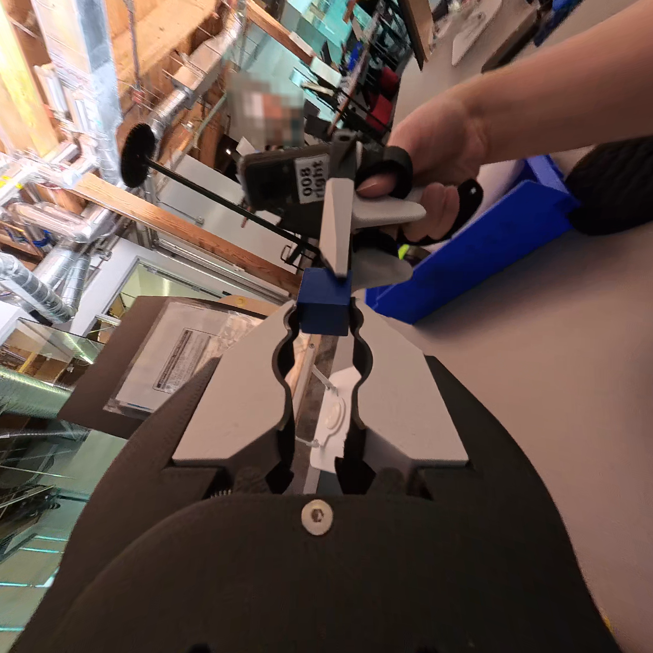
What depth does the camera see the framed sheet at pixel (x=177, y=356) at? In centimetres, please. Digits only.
51.8
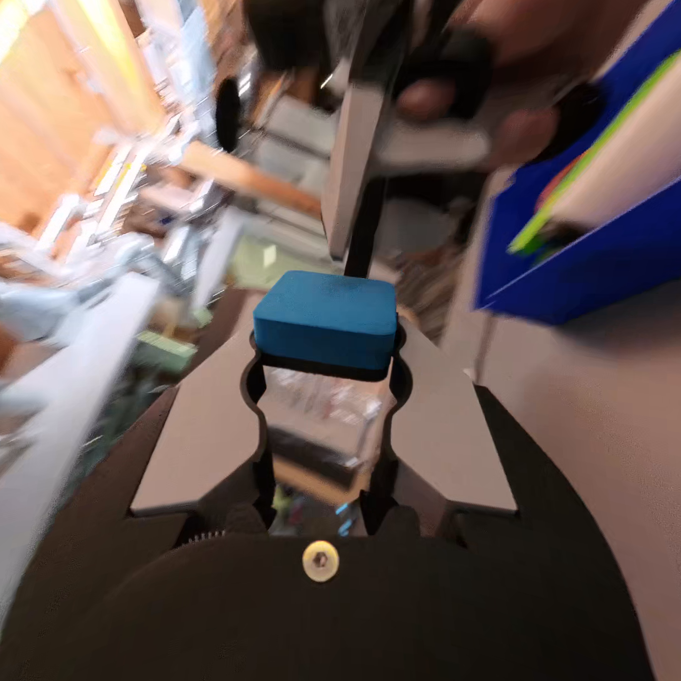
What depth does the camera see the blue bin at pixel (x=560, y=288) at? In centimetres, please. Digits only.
33.0
